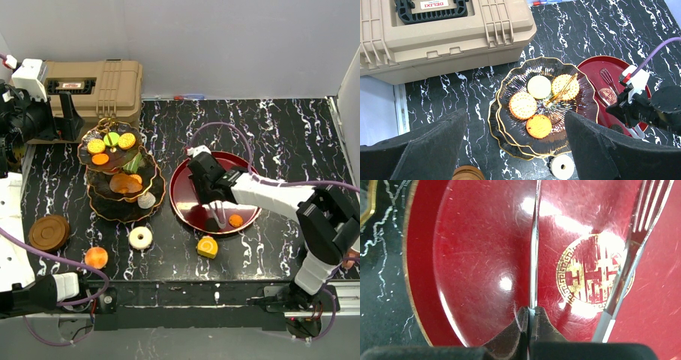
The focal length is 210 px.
<question>To get my fingers lined up with the red plate seen at (x=474, y=242), which way and how far do I move sideways?
(A) 0.05 metres left (B) 0.05 metres right</question>
<answer>A</answer>
<question>To get my fingers lined up with the fork seen at (x=627, y=261), which way and how far do I move sideways?
(A) 0.08 metres left (B) 0.08 metres right</question>
<answer>B</answer>
<question>Along the approach axis, how far is the fork seen at (x=627, y=261) ahead of the jaws?
(A) 0.10 metres (B) 0.05 metres</question>
<answer>B</answer>
